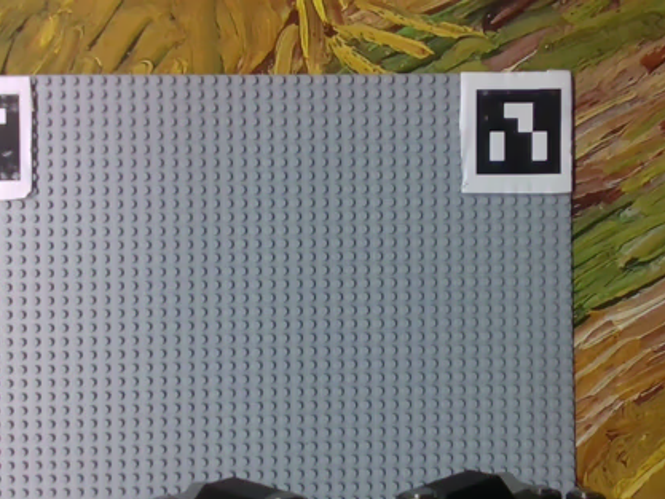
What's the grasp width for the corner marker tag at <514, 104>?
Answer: 0.064 m
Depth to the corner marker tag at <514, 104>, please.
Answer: 0.422 m
